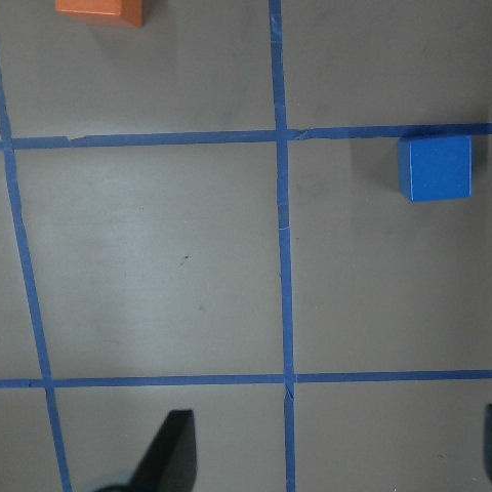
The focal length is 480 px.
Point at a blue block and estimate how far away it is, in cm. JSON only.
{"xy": [435, 166], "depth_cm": 37.7}
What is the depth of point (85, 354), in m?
0.477
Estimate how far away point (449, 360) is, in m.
0.476
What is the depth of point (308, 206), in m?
0.437
